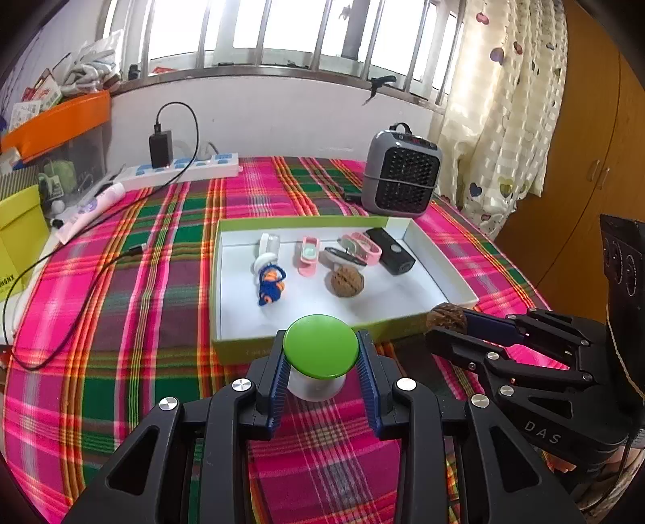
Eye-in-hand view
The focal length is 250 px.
- Would it be accurate to say the black remote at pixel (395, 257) is farther from the camera than the green lid?
- Yes.
- Sorting items by how far they are from the camera, farthest first, does the green lid come after the black remote?
- Yes.
